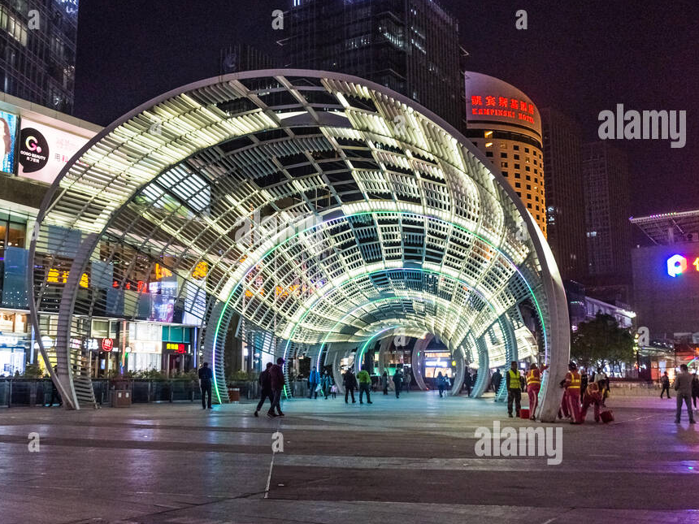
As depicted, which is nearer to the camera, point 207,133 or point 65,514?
point 65,514

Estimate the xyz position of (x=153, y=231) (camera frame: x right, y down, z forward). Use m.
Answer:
(-7.30, -1.15, 27.81)

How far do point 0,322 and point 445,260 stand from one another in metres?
26.9

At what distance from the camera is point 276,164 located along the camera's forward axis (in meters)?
27.2

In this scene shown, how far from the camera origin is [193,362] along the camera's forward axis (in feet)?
179

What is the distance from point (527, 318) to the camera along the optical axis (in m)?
46.4

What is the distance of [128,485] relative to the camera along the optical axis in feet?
28.8

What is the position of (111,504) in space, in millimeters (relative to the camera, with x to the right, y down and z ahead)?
(-2377, 2433, 7423)

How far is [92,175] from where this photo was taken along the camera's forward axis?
23.8m

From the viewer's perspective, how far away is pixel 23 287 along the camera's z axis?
4537 cm

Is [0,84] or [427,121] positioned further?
[0,84]

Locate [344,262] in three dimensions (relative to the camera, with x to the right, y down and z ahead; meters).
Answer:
(-0.29, 0.00, 37.95)

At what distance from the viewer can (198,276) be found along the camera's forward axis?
32035 mm

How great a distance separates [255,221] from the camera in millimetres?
31307

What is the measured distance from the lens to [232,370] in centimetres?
4896

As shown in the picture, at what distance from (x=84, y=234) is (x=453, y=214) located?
13.4 meters

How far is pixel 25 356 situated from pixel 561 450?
38865mm

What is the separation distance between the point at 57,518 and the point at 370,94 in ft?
48.2

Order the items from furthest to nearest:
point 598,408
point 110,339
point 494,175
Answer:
point 110,339 → point 598,408 → point 494,175

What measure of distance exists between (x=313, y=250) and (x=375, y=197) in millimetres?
5522

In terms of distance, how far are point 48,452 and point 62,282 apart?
2028 cm

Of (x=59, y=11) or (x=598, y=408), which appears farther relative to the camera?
(x=59, y=11)

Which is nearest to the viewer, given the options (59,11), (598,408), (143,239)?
(598,408)
